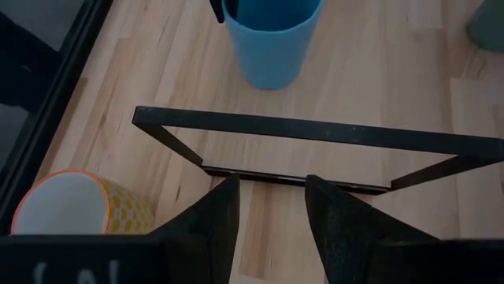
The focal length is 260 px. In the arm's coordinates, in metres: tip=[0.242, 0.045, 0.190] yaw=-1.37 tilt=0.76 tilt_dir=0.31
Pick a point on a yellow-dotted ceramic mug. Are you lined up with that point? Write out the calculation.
Yellow-dotted ceramic mug: pixel (75, 203)
Where the gripper would land if lowered vertically: (282, 229)
Gap right in the picture ≈ -0.186 m
Gap up in the picture ≈ 0.015 m
Picture right, in the arm's axes = (cos(yaw), sin(yaw)) = (cos(-1.37), sin(-1.37)) = (0.199, -0.980)
Picture up, in the arm's axes = (-sin(yaw), cos(yaw)) = (0.980, 0.199)
Move = gap right × picture right + gap up × picture up = -0.186 × (0.199, -0.980) + 0.015 × (0.980, 0.199) = (-0.022, 0.185) m
Goal = tip + move = (0.242, 0.045) + (-0.022, 0.185) = (0.220, 0.230) m
Distance to move = √((-0.022)² + 0.185²) = 0.186 m
Lined up (within 0.02 m)? 0.186 ≥ 0.02, so no
